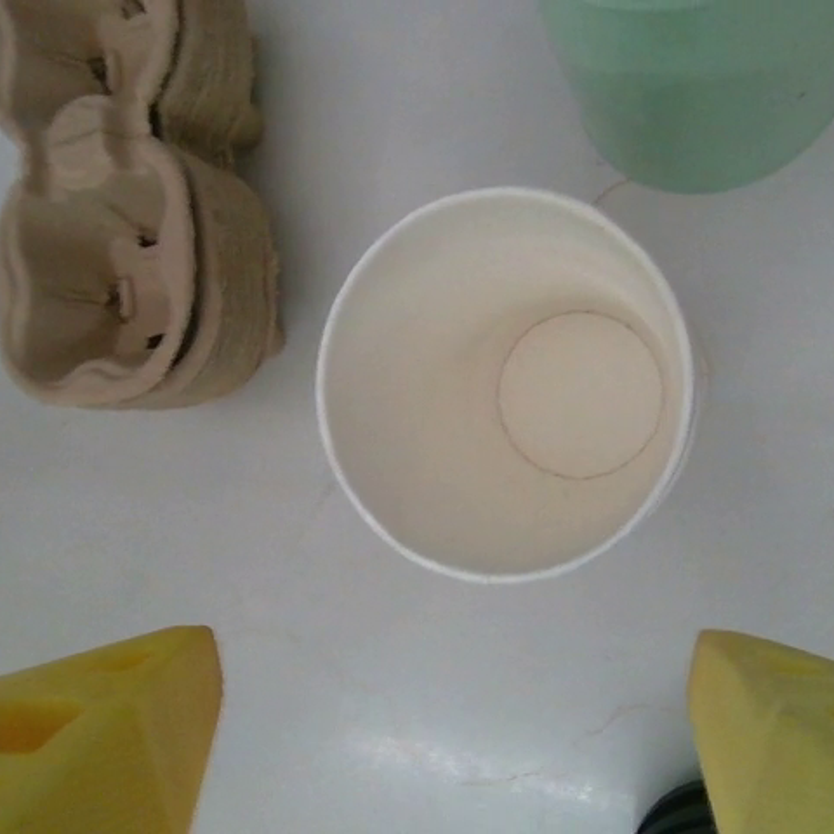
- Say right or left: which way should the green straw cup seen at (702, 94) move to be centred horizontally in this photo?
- left
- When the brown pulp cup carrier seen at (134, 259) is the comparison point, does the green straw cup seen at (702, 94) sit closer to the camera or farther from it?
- closer
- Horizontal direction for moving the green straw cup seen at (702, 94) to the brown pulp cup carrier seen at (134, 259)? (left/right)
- left
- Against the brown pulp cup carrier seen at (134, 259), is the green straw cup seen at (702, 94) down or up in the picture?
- up
